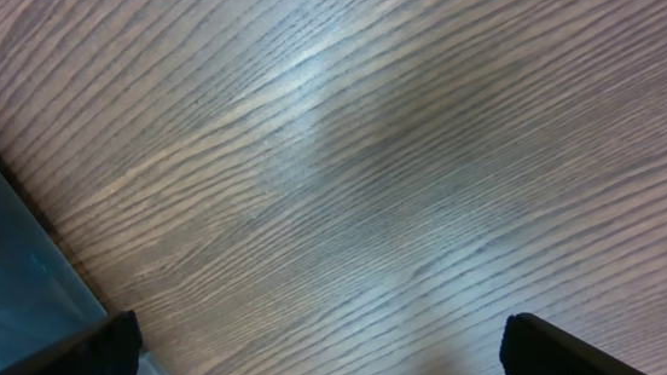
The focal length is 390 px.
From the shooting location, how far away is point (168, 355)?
0.327 m

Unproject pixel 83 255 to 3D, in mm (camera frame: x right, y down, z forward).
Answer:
(-198, 54, 302)

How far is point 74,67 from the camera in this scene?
10.01 inches

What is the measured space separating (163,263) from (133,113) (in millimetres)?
115

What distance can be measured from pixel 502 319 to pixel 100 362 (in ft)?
0.917

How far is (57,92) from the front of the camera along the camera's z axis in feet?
0.856

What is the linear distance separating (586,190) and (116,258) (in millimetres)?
340

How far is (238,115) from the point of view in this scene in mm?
257

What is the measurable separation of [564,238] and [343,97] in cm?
17.5

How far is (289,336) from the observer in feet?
1.019

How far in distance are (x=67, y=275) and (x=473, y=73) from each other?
0.325 m

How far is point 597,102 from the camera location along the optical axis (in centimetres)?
23.7

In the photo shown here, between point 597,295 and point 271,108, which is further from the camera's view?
point 597,295

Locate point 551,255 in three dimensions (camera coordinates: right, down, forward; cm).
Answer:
(14.9, 4.7, 27.1)

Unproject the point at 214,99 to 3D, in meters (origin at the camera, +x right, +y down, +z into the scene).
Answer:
(-0.078, -0.057, 0.254)

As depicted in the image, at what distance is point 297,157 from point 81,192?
0.167 meters

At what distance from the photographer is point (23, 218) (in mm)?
283

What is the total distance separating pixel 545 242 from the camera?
0.268 m

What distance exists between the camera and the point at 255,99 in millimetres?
253

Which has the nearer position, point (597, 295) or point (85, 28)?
point (85, 28)

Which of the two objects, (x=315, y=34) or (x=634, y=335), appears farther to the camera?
(x=634, y=335)
